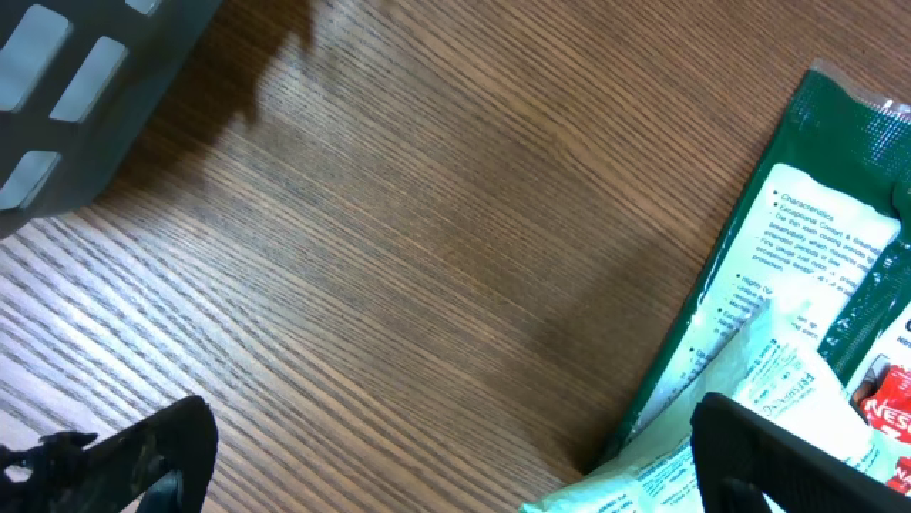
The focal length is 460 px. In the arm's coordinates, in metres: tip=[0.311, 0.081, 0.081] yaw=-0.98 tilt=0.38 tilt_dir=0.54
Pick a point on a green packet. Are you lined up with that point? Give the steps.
Green packet: at (812, 227)
Spot straight below the gripper: (449, 323)
Offset right in the picture ≈ 0.138 m
Offset up in the picture ≈ 0.041 m
Picture right, in the arm's axes = (cos(yaw), sin(yaw)) = (cos(-0.98), sin(-0.98)) = (0.557, -0.830)
Picture up, in the arm's axes = (-sin(yaw), cos(yaw)) = (0.830, 0.557)
Move = offset right × picture right + offset up × picture up = 0.138 × (0.557, -0.830) + 0.041 × (0.830, 0.557) = (0.111, -0.092) m
Goal = tip + move = (0.311, 0.081) + (0.111, -0.092) = (0.422, -0.011) m
Distance to move = √(0.111² + (-0.092)²) = 0.144 m
Lined up (within 0.02 m)? 0.144 ≥ 0.02, so no
